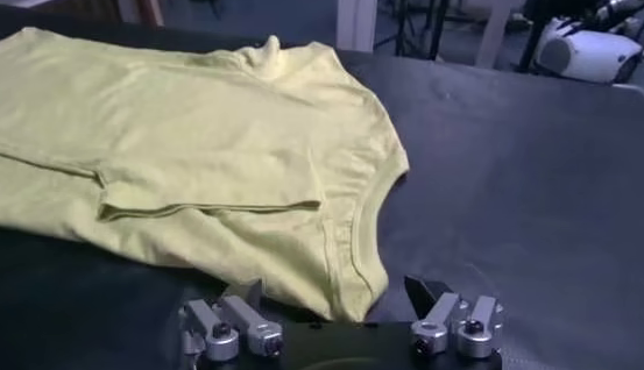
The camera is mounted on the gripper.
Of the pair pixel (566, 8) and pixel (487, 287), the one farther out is pixel (566, 8).
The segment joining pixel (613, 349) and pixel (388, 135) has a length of 24.9 cm.
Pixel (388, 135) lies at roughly 39.6 cm from the camera.
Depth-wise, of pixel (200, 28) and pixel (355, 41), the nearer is pixel (355, 41).
